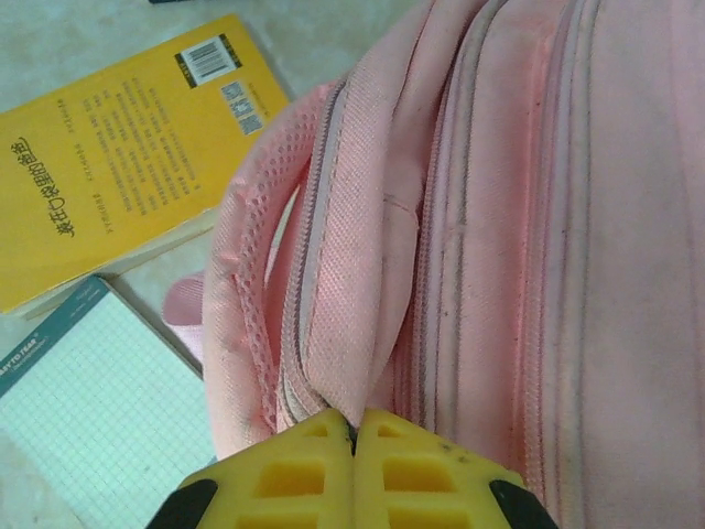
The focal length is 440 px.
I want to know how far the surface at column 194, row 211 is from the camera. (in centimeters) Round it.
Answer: The depth is 26 cm.
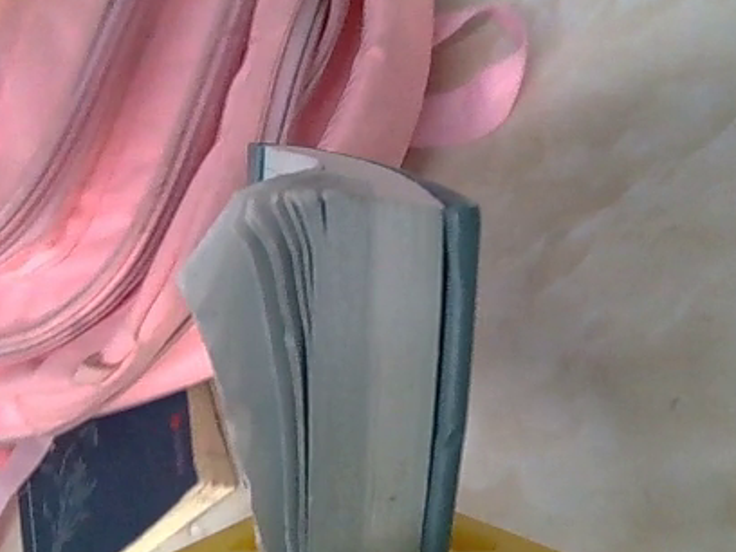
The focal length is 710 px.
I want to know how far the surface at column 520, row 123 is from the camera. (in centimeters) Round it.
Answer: The depth is 29 cm.
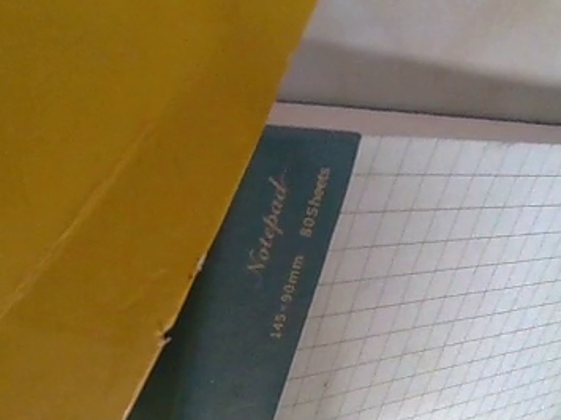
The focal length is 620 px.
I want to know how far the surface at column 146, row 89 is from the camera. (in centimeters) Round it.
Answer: The depth is 5 cm.
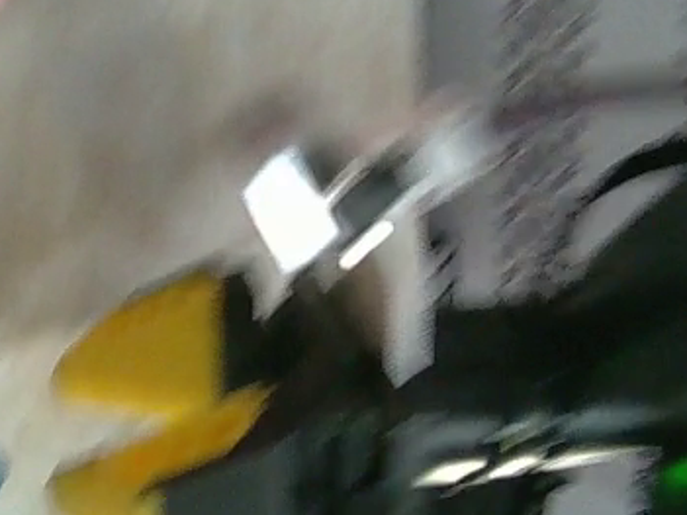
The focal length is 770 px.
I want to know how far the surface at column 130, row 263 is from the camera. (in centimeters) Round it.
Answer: The depth is 32 cm.
